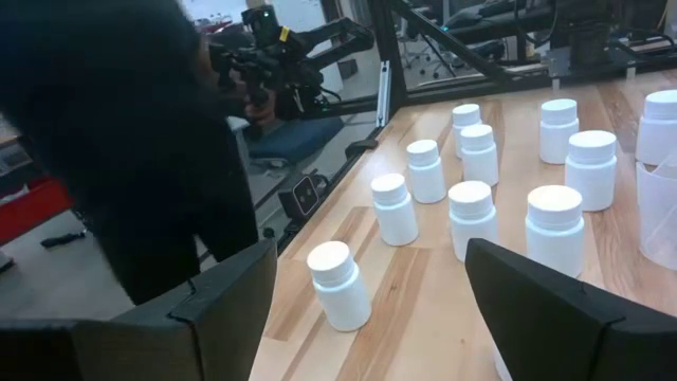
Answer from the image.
An arrow drawn on the photo from the small white pill bottle @ <428, 188> to the cap @ <557, 110> points which way horizontally, left or right? right
Which side of the gripper, from the camera's view, would an incorrect description put the cap @ <557, 110> on, right or left? left
With pixel rows counted downward from the top edge, which has the smaller row number, the cap @ <557, 110> or the small white pill bottle @ <428, 188>? the cap
